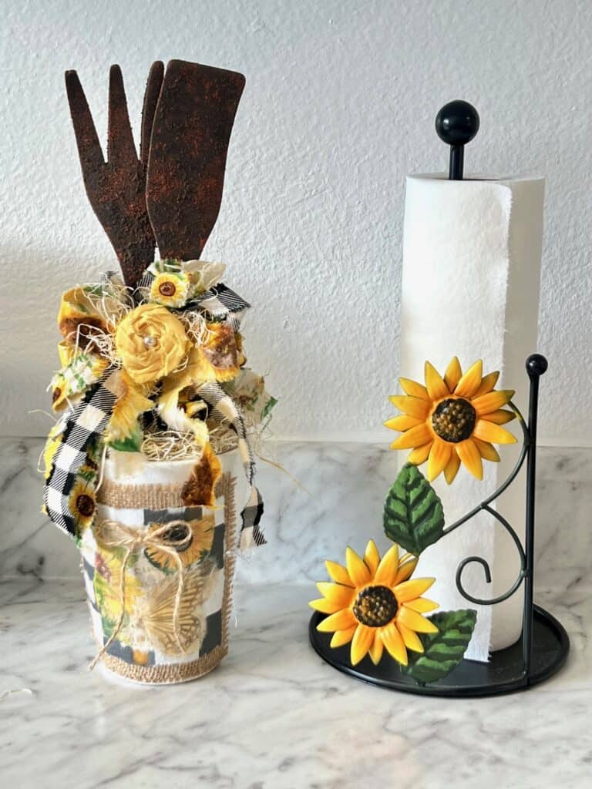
distance camera the sunflower fabric bow at (148, 381)
Report lengths in centimetres.

Around 87.2 cm.

How far are the sunflower fabric bow at (148, 381) and the rusty metal fork at (119, 168) from each other? Report lengths in centimetres.

Around 12.9 cm.

Are the camera and the white paper towel separated by more than 220 cm? Answer yes or no.

No.

